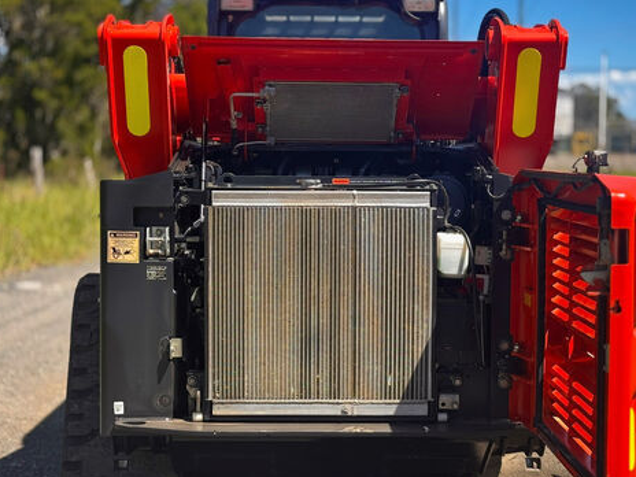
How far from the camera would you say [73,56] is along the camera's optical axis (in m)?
29.8

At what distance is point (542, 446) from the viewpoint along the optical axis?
4.43m

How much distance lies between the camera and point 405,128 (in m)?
5.21

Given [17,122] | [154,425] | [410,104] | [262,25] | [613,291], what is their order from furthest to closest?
1. [17,122]
2. [262,25]
3. [410,104]
4. [154,425]
5. [613,291]

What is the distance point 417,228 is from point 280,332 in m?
0.75

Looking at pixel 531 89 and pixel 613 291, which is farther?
pixel 531 89

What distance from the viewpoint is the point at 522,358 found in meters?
4.35

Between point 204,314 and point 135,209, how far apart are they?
0.55 meters

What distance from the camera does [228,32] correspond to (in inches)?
268

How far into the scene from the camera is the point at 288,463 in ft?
14.7

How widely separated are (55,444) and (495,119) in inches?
137

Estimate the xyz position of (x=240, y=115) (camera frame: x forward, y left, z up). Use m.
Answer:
(5.15, 0.40, 0.64)

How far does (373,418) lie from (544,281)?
0.95 m

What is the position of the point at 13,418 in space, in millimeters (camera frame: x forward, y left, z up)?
(6821, 2114, -1249)

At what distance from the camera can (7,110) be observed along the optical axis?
30.7 meters

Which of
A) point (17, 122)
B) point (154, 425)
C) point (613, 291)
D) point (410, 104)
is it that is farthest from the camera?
point (17, 122)

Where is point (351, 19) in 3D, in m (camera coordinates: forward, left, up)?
(6.79, -0.23, 1.50)

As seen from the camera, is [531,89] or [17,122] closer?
[531,89]

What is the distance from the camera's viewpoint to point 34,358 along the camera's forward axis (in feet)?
28.4

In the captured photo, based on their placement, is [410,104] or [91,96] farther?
[91,96]

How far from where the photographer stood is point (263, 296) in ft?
14.1

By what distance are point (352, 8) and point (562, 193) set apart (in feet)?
10.7

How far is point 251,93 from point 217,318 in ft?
4.02
